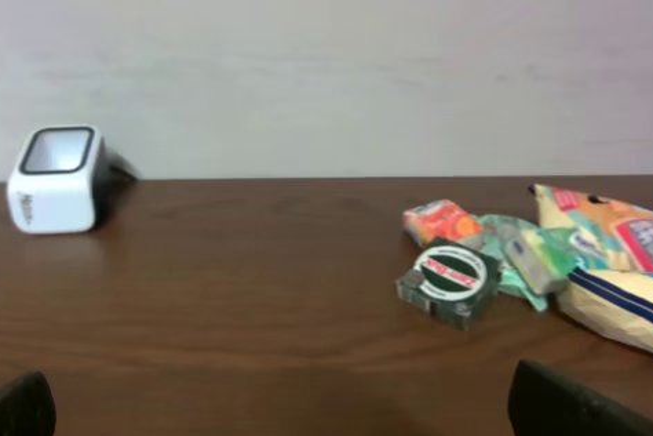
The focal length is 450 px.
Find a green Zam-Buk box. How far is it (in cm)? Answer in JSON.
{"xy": [449, 283], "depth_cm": 36.0}
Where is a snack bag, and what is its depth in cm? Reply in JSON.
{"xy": [639, 239], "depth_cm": 38.6}
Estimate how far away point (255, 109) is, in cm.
57.6
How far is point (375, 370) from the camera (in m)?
0.319
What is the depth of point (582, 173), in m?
0.621
